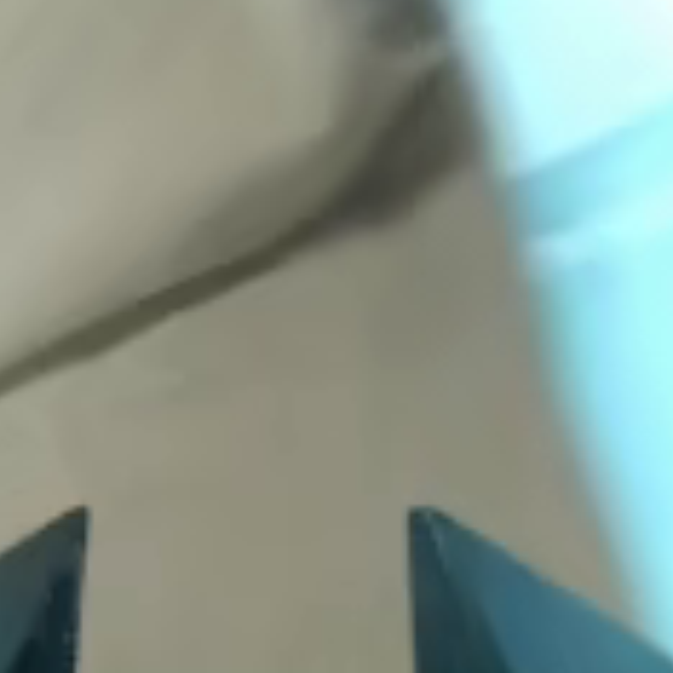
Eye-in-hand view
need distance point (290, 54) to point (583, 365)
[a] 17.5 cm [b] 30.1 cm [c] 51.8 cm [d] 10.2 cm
d
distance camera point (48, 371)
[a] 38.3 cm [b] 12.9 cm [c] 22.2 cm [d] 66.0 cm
a
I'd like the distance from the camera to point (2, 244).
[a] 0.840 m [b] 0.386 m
b
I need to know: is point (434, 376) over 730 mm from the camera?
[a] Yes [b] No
b
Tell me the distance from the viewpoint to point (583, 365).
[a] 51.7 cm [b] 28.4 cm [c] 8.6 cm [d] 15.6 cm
b
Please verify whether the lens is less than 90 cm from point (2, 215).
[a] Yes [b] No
a
